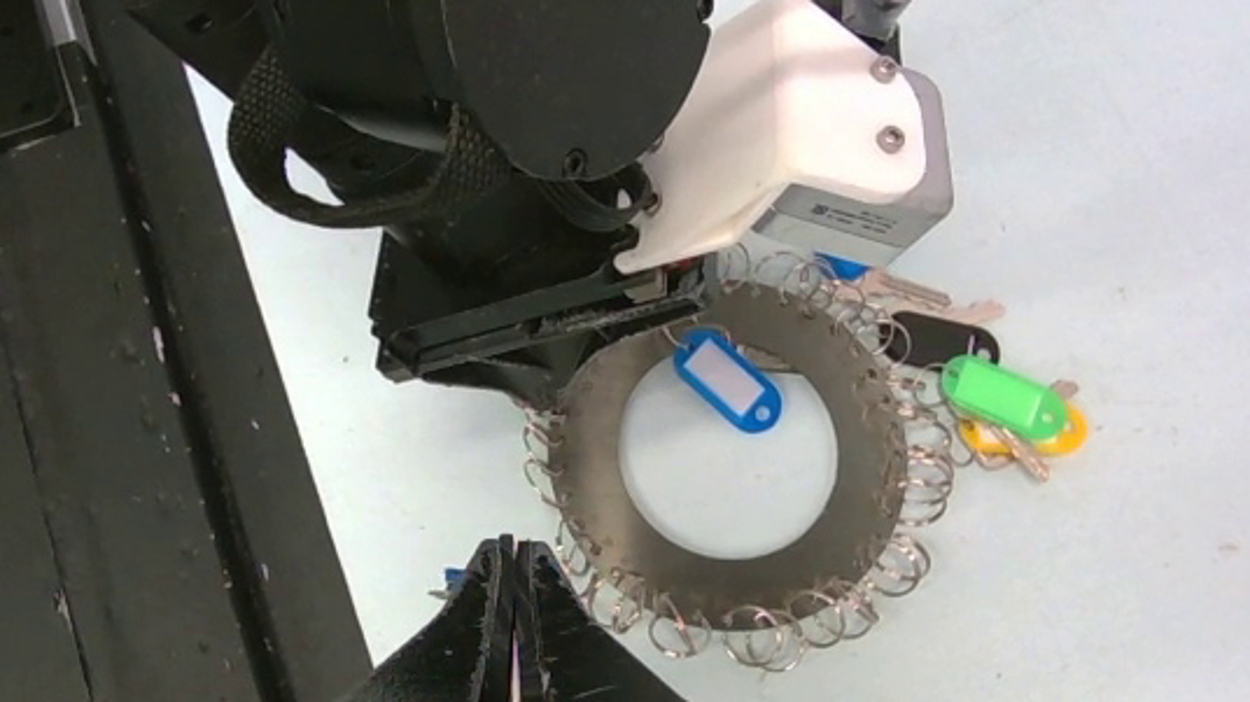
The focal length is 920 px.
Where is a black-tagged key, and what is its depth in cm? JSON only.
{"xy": [924, 341], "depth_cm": 36.6}
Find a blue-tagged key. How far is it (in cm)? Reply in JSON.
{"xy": [717, 371], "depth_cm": 36.1}
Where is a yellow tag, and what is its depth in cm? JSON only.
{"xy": [1076, 434], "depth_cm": 35.8}
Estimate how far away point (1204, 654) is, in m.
0.340
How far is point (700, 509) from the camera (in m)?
0.354
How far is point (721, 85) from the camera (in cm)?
21.2
